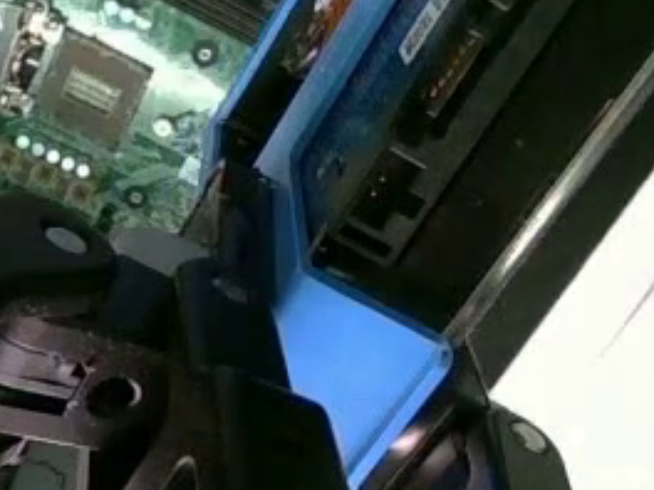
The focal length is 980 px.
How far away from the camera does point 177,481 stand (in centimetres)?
9.3

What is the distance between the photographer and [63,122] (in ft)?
1.446

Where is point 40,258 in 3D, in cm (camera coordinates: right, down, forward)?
(-2.9, 0.1, 10.0)

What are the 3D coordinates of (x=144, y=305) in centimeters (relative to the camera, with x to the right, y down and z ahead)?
(-2.1, 0.7, 11.1)

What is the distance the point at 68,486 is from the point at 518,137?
11.73 inches

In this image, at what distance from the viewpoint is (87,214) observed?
1.509 ft

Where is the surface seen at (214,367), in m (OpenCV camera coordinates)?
(-0.011, 0.012, 0.097)

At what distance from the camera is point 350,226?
139mm

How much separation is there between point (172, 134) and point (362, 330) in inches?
12.96

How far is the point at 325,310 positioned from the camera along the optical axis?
133mm

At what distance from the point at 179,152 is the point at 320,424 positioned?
36.8 centimetres

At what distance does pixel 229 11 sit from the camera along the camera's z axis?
0.422 metres

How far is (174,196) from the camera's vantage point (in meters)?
0.459

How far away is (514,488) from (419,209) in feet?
0.139

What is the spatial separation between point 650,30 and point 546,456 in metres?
0.055

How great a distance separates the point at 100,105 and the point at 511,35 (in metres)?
0.335

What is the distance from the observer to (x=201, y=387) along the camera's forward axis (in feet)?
0.313

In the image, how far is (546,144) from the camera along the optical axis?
0.440 ft
